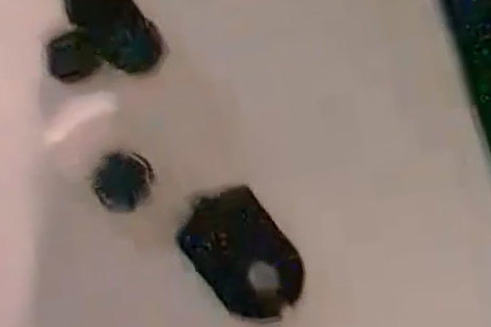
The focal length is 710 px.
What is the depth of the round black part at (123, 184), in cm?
45.3
